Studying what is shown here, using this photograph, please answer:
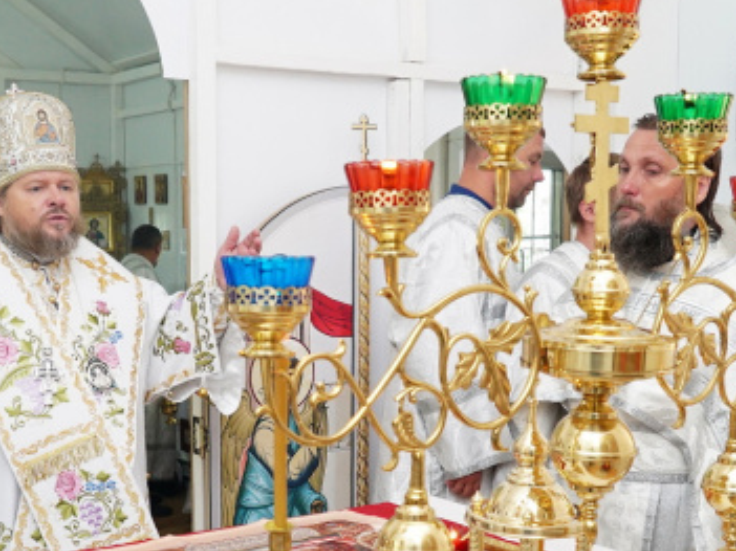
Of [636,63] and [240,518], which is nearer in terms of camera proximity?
[240,518]

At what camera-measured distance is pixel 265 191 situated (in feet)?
14.0

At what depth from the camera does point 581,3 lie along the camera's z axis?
151 cm

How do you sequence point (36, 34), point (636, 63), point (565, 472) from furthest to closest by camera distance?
point (636, 63) → point (36, 34) → point (565, 472)

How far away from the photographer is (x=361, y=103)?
4.55 m

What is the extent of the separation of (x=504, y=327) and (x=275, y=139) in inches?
113

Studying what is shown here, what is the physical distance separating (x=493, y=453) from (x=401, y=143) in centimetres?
174

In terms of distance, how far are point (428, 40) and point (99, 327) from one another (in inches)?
87.8

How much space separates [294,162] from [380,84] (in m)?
0.54

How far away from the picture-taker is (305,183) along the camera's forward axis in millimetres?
4371

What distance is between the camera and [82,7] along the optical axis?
152 inches

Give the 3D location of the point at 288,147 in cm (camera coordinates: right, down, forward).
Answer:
(-31, -48, 433)

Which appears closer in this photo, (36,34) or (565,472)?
(565,472)

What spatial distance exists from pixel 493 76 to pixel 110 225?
272 centimetres

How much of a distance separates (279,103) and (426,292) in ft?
3.79

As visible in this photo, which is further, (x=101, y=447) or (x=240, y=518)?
(x=240, y=518)

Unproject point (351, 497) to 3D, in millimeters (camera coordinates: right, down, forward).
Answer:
(-70, 910, 4595)

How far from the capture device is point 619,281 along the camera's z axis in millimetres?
1561

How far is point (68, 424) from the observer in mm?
2946

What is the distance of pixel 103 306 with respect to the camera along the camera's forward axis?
3.12 metres

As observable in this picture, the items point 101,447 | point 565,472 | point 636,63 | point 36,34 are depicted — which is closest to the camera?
point 565,472

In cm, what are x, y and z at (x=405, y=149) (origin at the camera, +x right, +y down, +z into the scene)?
(15, -50, 464)

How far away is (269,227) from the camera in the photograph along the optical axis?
423 centimetres
